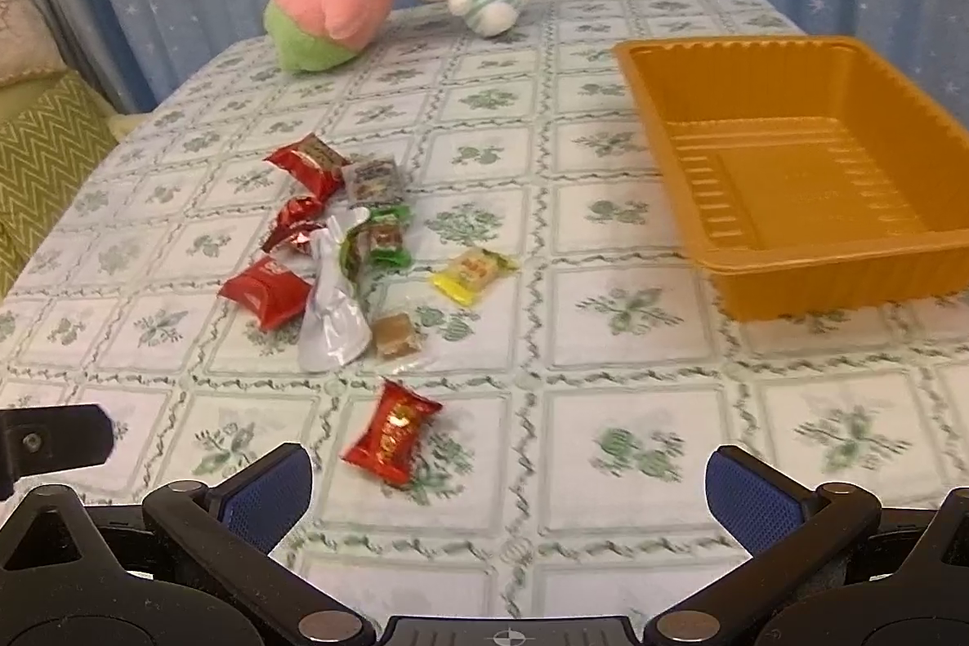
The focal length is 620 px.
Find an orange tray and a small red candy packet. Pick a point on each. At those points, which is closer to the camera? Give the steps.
Orange tray: at (820, 182), depth: about 37.6 cm
Small red candy packet: at (385, 452), depth: about 25.9 cm
Compare the depths: 25.9 < 37.6
Answer: small red candy packet
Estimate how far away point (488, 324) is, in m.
0.32
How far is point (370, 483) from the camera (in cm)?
26.2
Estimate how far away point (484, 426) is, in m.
0.28
